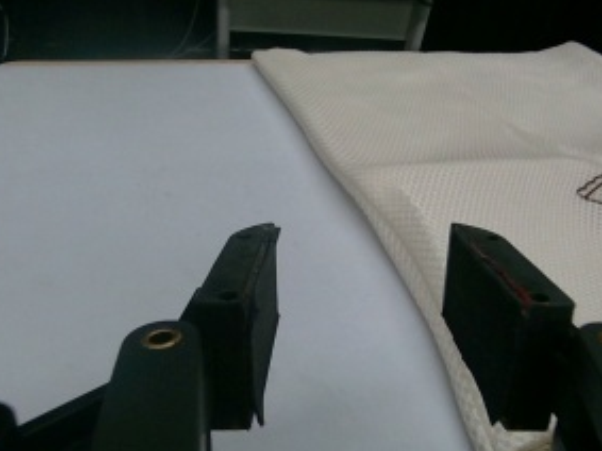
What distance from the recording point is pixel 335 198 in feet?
0.943

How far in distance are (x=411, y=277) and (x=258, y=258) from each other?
16.8cm

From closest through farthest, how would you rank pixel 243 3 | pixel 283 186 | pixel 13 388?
pixel 13 388 < pixel 283 186 < pixel 243 3

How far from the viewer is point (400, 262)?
249 millimetres

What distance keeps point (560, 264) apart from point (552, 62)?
33.6 centimetres

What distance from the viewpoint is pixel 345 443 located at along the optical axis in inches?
6.88

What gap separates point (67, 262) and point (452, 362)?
18.7cm

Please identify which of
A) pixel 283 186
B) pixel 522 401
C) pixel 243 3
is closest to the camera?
pixel 522 401

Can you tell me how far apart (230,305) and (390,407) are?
14.0cm

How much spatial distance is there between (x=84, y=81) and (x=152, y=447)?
14.42 inches

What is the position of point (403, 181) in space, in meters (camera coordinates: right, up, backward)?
(0.062, 0.026, -0.280)

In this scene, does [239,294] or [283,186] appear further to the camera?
[283,186]

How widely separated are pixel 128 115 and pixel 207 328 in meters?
0.290

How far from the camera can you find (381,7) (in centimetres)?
162.8

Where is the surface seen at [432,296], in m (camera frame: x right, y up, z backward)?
(0.067, -0.036, -0.231)

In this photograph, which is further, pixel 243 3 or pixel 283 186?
pixel 243 3

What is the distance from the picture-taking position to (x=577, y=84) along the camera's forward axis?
0.477 m

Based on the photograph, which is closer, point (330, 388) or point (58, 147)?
point (330, 388)

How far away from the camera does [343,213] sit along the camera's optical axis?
27.7 centimetres

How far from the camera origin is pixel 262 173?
297 millimetres

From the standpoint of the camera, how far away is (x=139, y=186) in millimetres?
274

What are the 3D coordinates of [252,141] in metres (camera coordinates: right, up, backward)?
(-0.033, 0.058, -0.323)

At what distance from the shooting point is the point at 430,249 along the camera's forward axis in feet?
0.816
